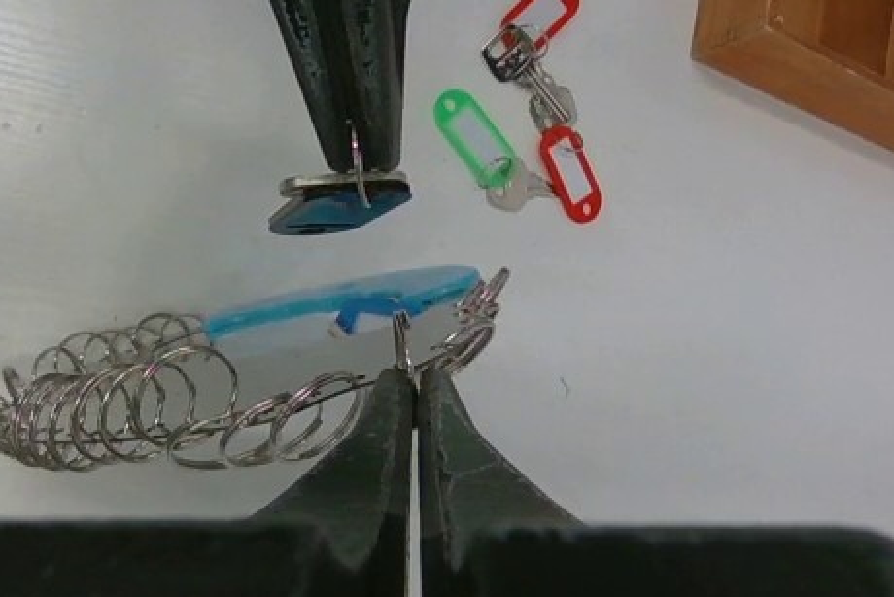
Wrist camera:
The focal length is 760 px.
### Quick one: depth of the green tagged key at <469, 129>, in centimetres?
33.7 centimetres.

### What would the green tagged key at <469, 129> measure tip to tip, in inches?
1.8 inches.

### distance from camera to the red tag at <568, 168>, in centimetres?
35.7 centimetres.

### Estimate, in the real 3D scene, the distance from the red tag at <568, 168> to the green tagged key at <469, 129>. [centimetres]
5.3 centimetres.

